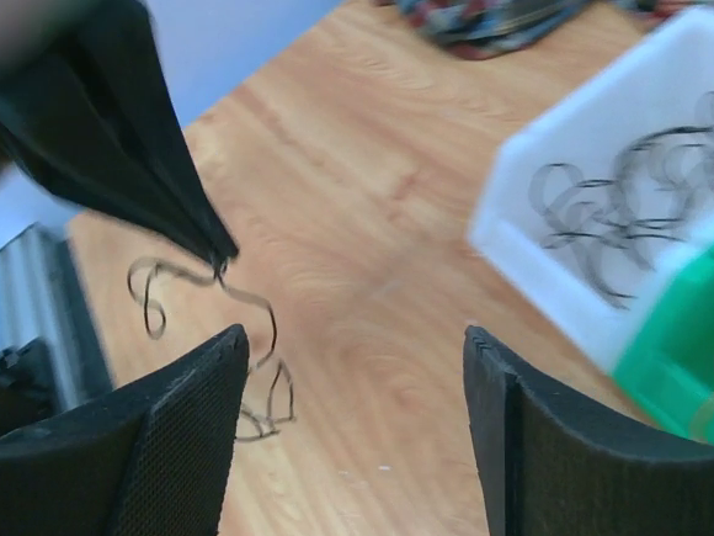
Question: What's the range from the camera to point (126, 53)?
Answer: 157 mm from the camera.

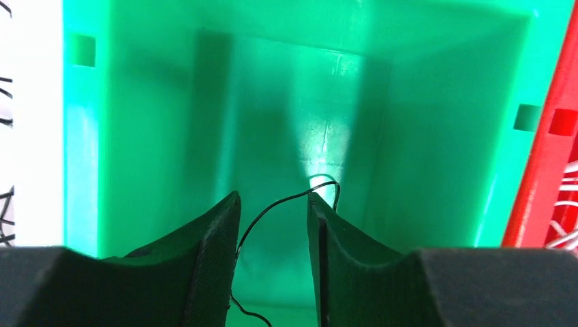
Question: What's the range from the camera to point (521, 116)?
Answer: 79 mm from the camera.

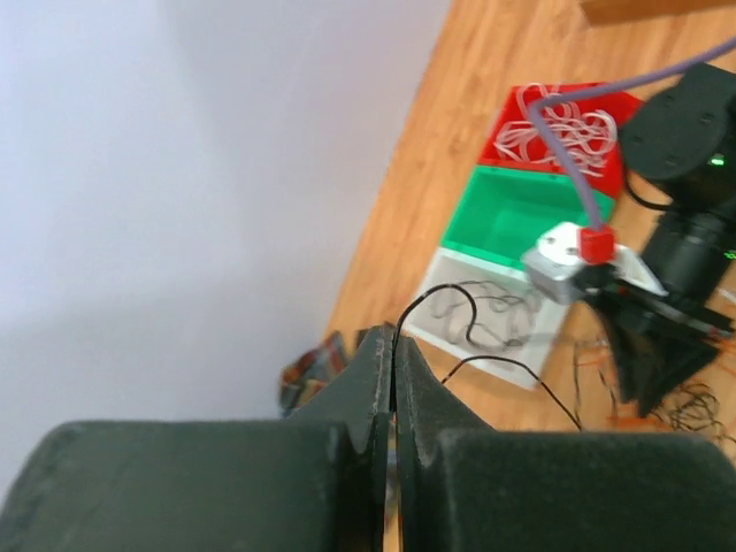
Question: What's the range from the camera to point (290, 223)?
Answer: 817 mm from the camera.

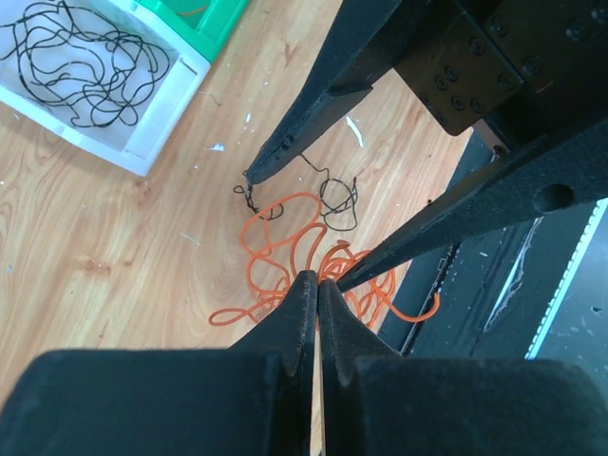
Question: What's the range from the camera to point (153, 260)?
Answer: 409 mm from the camera.

